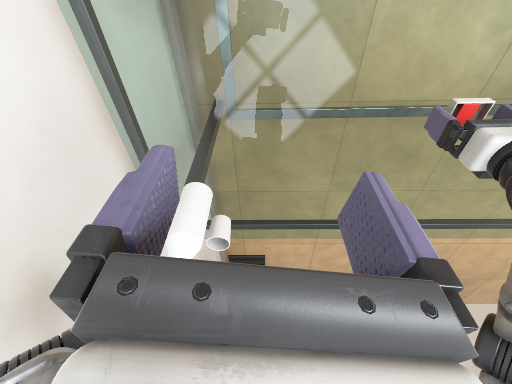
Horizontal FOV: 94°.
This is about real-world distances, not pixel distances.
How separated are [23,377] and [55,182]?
0.358 m

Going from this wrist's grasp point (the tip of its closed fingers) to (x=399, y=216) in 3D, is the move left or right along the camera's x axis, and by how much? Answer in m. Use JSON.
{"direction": "right", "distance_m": 0.054}

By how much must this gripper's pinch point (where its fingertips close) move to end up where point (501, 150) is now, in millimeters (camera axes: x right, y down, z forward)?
(302, -49, 168)

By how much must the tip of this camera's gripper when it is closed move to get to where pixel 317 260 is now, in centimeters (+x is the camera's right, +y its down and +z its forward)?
(55.4, 62.6, 204.6)

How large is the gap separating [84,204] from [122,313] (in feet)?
1.779

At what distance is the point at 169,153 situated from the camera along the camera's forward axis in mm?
110

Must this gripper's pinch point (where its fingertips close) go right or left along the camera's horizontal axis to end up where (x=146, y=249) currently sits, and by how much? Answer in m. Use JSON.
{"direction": "left", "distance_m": 0.048}

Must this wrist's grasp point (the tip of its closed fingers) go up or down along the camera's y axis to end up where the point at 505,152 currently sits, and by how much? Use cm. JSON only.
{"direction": "up", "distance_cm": 4.6}

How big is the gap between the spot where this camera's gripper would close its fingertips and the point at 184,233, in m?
0.323

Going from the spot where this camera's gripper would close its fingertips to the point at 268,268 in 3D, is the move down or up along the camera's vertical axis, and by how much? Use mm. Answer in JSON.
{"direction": "down", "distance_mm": 24}

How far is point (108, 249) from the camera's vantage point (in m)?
0.070

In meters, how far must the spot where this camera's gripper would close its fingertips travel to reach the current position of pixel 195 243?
0.326

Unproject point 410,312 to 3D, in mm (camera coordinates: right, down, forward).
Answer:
(41, 32, 63)

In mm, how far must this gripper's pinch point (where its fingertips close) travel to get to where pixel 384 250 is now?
64

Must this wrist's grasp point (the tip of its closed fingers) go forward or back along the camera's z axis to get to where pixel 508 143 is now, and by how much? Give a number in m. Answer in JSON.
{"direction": "forward", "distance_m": 0.164}

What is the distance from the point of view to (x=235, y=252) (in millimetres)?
2109

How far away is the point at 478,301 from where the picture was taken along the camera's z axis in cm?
271.7

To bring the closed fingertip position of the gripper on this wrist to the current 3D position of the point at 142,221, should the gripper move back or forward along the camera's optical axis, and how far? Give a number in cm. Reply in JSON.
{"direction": "back", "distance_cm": 4.6}

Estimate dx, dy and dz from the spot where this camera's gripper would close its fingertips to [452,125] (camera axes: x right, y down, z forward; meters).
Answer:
(0.274, -0.091, 0.209)

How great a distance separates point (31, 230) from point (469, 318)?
519mm
